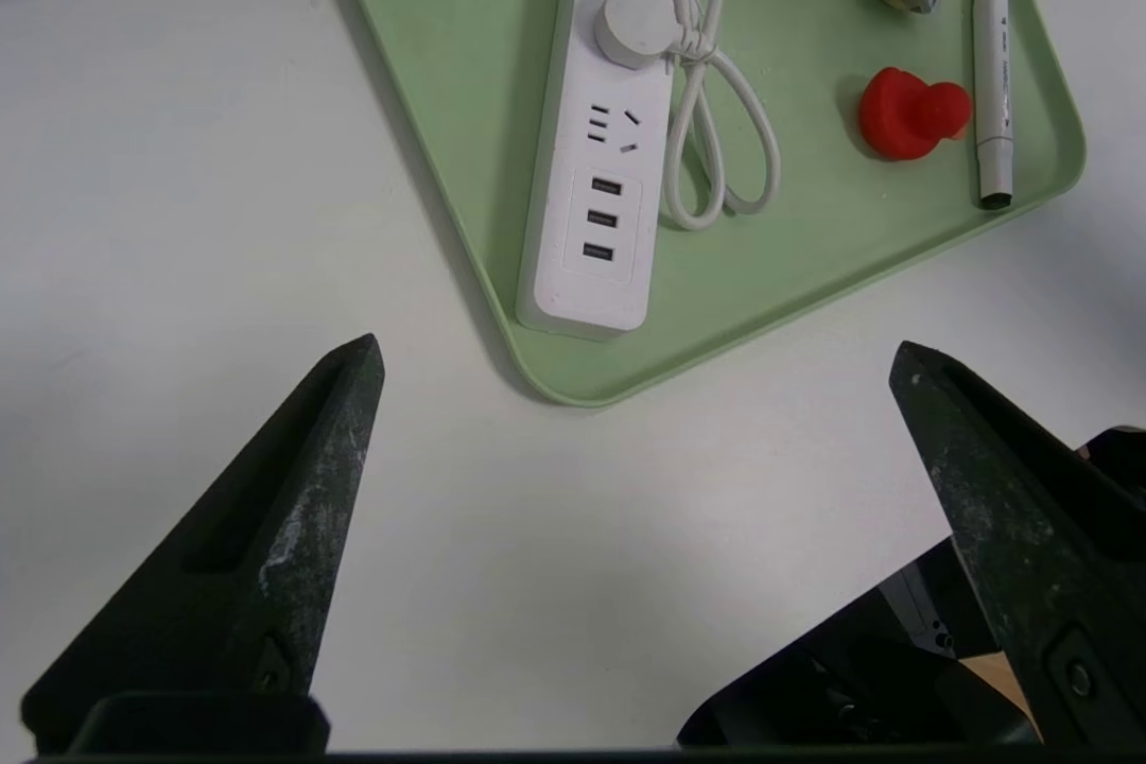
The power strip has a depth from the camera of twenty-eight centimetres.
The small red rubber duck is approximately five centimetres in width.
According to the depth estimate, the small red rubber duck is thirty-four centimetres from the camera.
